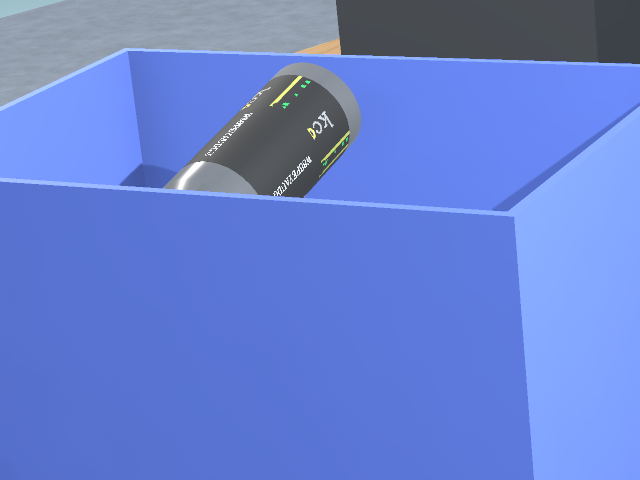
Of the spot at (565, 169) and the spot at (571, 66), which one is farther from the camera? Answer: the spot at (571, 66)
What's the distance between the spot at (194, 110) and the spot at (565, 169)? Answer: 0.38 m
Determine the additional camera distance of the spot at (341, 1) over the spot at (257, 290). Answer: 0.46 m
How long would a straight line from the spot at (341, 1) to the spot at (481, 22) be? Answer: 0.11 m
